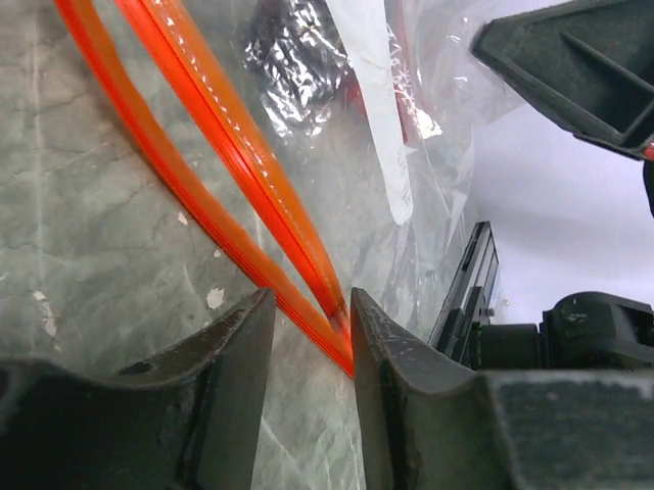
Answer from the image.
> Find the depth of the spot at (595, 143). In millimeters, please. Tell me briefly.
Estimated at 196 mm.
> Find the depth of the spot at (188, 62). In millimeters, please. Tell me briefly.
Estimated at 84 mm.
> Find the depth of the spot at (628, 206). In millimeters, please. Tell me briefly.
Estimated at 549 mm.
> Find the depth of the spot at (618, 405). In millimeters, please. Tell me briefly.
Estimated at 32 mm.
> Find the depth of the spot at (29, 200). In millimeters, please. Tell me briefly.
Estimated at 92 mm.
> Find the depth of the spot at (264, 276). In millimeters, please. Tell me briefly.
Estimated at 156 mm.
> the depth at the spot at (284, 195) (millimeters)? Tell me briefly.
The spot at (284, 195) sits about 104 mm away.
